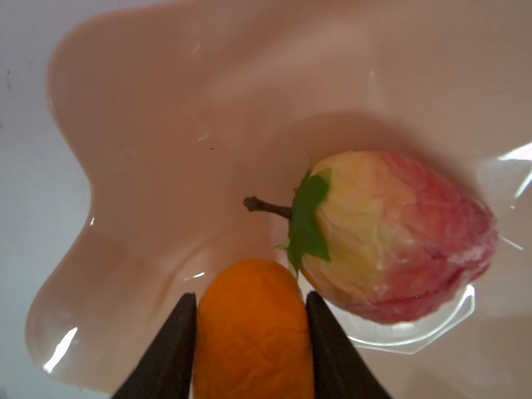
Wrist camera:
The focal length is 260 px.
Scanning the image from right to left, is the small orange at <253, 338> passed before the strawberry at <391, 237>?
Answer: no
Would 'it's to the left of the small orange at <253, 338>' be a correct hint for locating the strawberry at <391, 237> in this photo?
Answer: no
